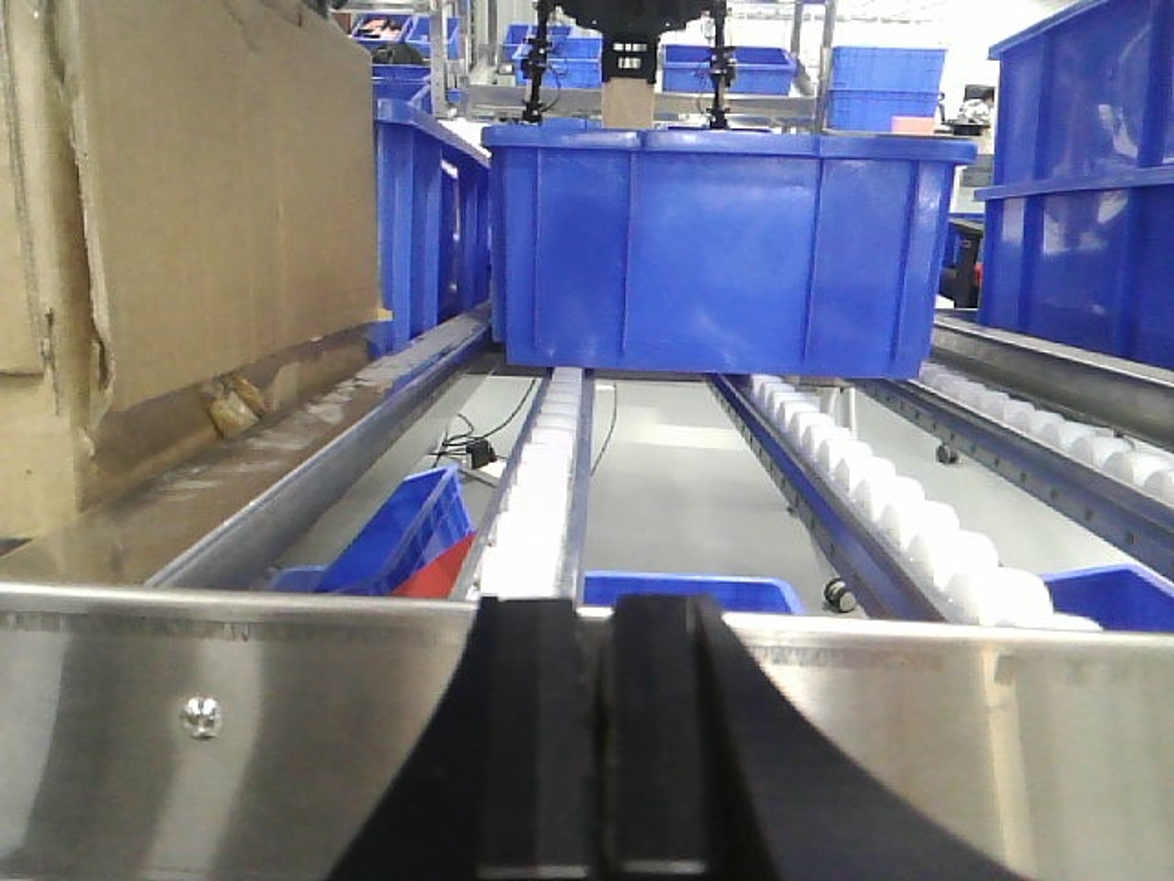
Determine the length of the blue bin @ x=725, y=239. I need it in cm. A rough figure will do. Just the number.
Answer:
33
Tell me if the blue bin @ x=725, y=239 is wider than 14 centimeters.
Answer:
yes
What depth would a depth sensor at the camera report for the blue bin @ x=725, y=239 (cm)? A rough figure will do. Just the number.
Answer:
66
